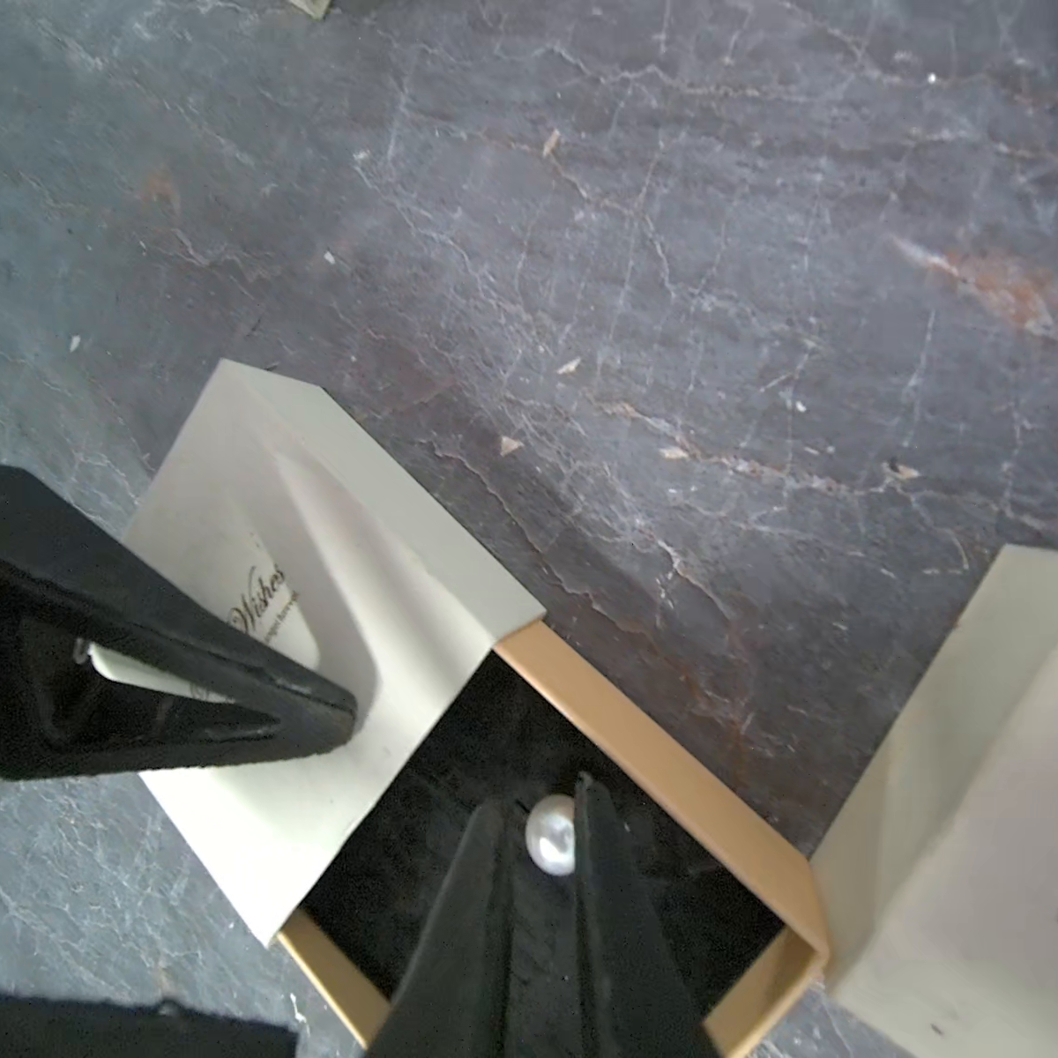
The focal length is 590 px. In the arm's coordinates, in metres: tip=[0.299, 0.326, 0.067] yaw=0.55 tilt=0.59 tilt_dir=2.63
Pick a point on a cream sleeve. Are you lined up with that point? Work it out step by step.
Cream sleeve: at (331, 586)
Spot straight below the gripper: (585, 772)
Offset right in the image ≈ -0.054 m
Offset up in the image ≈ 0.036 m
Image right, in the arm's axes = (cos(yaw), sin(yaw)) = (cos(0.55), sin(0.55)) = (0.853, 0.523)
Image up, in the arm's axes = (-sin(yaw), cos(yaw)) = (-0.523, 0.853)
Move = offset right · image right + offset up · image up = -0.054 · (0.853, 0.523) + 0.036 · (-0.523, 0.853) = (-0.065, 0.002) m
New position = tip + move = (0.299, 0.326) + (-0.065, 0.002) = (0.234, 0.328) m
Distance to move = √((-0.065)² + 0.002²) = 0.065 m
Lined up (within 0.02 m)? 0.065 ≥ 0.02, so no
